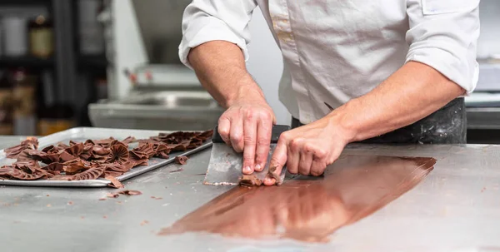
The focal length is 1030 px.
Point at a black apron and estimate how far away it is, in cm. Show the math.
Pixel: (427, 128)
Edges: (292, 126), (465, 123)
Size in pixels = √((465 - 292)² + (126 - 123)²) = 173 px
Real size ≈ 33.7 cm
Distance = focal length · real size / size in pixels = 1030 · 33.7 / 173 = 200.6 cm
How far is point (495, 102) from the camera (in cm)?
255.0
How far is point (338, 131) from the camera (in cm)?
168.1
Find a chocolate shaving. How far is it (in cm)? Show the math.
Pixel: (82, 175)
Edges: (52, 180), (103, 171)
Size in pixels = √((103 - 52)² + (180 - 171)²) = 52 px
Real size ≈ 8.4 cm
Distance = focal length · real size / size in pixels = 1030 · 8.4 / 52 = 166.4 cm
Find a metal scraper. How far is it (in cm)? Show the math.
Pixel: (234, 161)
Edges: (207, 170), (289, 129)
Size in pixels = √((289 - 207)² + (170 - 129)²) = 92 px
Real size ≈ 15.1 cm
Distance = focal length · real size / size in pixels = 1030 · 15.1 / 92 = 169.1 cm
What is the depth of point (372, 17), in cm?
189.8
